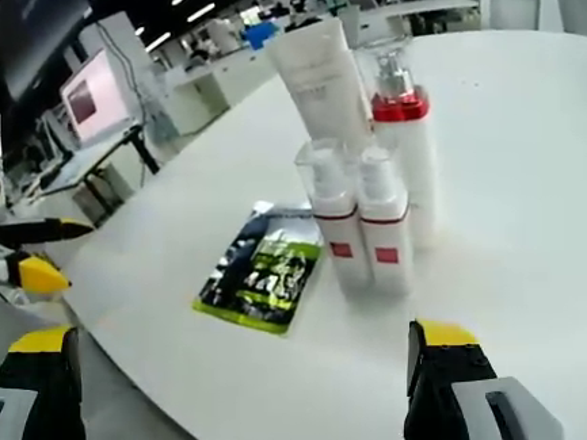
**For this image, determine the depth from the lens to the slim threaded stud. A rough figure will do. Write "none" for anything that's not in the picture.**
none

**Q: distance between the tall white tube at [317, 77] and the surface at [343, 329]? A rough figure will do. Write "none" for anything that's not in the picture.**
7 inches.

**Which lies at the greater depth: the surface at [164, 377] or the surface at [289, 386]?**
The surface at [164, 377].

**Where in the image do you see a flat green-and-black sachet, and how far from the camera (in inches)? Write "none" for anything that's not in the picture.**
[267, 270], 11 inches

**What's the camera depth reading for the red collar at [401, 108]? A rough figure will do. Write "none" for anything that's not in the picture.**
6 inches.

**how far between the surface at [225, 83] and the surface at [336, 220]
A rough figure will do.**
123 inches.

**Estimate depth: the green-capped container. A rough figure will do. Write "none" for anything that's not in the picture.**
none

